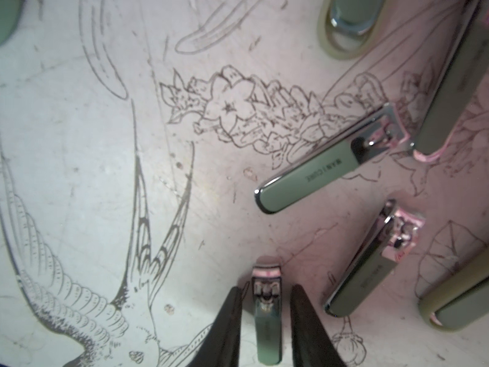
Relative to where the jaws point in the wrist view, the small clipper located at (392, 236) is 4 centimeters up.
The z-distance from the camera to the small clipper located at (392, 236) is 7 centimeters.
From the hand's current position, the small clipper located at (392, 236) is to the right.
